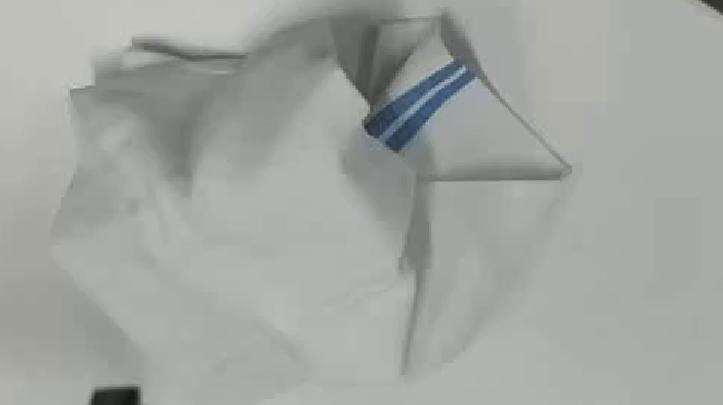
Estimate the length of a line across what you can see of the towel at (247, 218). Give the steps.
Real size: about 27.4 cm
Edge pixels: (51, 245), (564, 175)
Size in the image = sqrt((564 - 51)^2 + (245 - 175)^2) = 518 px
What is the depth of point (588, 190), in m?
0.576
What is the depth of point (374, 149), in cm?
50.6
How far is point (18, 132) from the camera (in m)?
0.617
